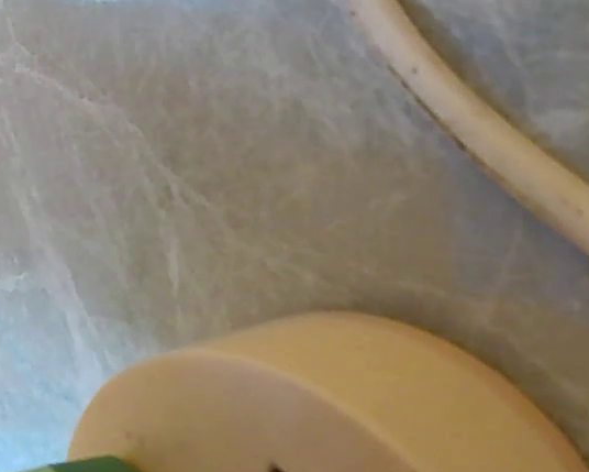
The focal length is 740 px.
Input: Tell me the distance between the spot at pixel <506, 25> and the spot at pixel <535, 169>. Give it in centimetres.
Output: 2.1 centimetres
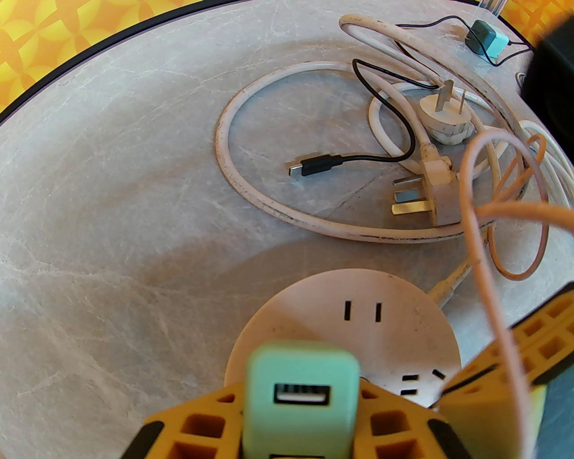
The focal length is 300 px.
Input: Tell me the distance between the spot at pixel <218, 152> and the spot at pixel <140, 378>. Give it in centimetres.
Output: 12.7 centimetres
